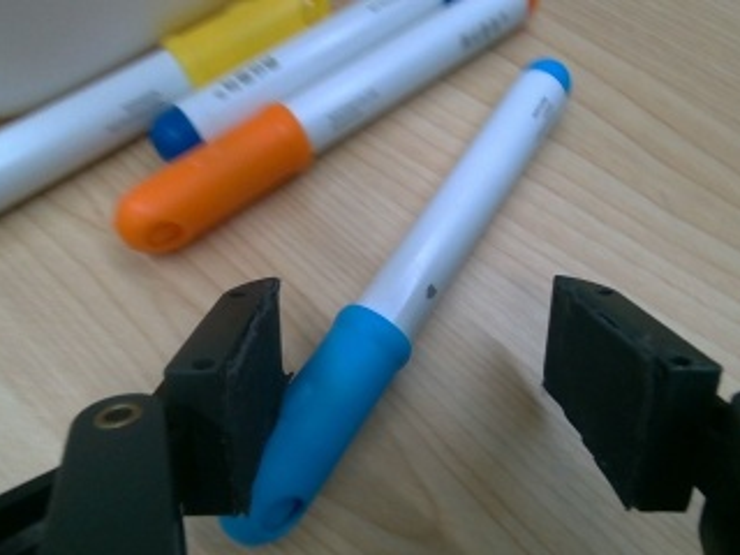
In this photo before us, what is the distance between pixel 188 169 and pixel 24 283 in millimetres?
47

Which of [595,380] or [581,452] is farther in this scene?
[581,452]

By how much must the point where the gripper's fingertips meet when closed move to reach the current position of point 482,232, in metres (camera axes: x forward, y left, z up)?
(0.004, -0.017, 0.017)

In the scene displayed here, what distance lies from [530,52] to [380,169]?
2.54 inches

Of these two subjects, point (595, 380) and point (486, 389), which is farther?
point (486, 389)

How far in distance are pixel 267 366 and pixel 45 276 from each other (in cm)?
7.1

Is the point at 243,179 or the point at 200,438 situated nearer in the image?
the point at 200,438

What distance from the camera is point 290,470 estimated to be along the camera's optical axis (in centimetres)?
7.8

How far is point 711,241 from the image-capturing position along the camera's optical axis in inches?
5.11

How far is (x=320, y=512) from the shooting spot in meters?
0.100

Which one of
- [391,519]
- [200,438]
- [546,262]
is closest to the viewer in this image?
[200,438]

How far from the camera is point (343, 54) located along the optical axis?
130 mm

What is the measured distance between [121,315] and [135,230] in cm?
2.1

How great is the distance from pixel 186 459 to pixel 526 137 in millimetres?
102

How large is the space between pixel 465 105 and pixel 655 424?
104 mm

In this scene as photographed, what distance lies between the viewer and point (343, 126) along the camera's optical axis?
125mm

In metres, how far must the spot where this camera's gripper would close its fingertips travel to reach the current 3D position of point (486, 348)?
0.020

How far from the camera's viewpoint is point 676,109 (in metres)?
0.146

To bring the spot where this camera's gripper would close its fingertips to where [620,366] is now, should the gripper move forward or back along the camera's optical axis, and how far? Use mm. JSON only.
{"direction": "back", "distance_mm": 41}

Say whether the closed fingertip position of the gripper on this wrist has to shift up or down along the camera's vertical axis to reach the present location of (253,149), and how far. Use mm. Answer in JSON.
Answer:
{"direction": "up", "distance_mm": 36}

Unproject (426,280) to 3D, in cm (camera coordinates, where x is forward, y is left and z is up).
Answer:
(10.8, -1.2, -0.1)

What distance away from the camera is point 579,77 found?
5.89 inches

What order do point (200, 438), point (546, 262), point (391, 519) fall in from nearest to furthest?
point (200, 438), point (391, 519), point (546, 262)

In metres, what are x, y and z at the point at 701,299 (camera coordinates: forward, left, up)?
(0.123, -0.082, -0.005)

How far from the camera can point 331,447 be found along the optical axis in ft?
0.311

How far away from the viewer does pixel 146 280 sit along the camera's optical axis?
11.7cm

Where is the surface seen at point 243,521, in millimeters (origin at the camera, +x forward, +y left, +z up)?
(76, 19, -37)
